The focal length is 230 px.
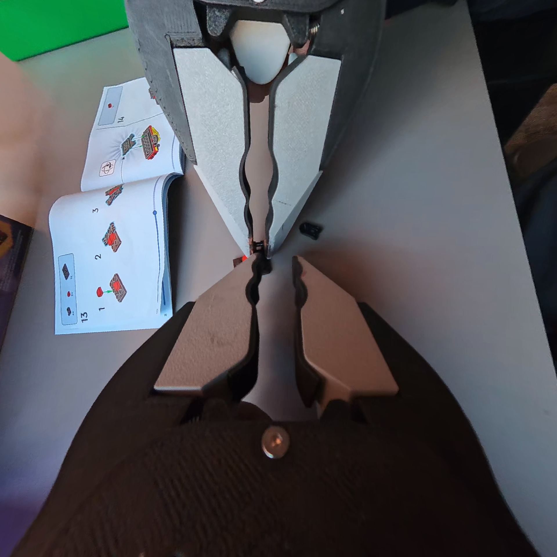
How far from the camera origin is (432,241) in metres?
0.147

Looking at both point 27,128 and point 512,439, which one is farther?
point 27,128

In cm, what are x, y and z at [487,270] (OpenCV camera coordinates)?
(12.2, -0.5, 13.6)

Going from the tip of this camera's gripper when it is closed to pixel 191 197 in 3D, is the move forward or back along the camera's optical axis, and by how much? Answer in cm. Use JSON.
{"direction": "forward", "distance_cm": 4.1}

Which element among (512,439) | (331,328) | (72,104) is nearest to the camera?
(331,328)

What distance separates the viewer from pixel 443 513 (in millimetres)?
41

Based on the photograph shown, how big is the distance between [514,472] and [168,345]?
168 millimetres

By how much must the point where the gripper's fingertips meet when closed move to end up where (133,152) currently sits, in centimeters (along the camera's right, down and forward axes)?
(-13.2, -10.0, 6.2)

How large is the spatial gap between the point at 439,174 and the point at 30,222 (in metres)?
0.353

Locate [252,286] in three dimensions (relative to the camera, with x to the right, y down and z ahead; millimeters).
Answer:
(-12, 4, 105)

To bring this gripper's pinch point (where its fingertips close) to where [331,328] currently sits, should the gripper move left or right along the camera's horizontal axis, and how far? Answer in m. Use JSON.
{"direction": "right", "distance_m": 0.019}

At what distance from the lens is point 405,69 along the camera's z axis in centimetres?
18.4

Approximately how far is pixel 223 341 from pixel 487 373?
140mm

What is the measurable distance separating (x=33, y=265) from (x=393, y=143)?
31.6 cm

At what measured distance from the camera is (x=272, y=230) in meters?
0.135

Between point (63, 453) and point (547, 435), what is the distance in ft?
0.927

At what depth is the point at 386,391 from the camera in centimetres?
6.4

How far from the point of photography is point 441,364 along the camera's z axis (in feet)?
0.423

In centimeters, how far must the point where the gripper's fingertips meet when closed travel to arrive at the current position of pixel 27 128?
34.4

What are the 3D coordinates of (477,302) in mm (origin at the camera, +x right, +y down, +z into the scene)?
(113, 14, 133)

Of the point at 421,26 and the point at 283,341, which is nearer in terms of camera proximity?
the point at 283,341

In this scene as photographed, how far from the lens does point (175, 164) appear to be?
0.199m

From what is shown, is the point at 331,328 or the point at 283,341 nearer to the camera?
the point at 331,328

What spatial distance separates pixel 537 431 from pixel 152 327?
8.95 inches

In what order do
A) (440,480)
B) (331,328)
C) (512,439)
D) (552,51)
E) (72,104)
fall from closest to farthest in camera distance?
(440,480) < (331,328) < (512,439) < (552,51) < (72,104)

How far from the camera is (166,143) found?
0.675ft

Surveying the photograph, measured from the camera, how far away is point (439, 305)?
0.137 m
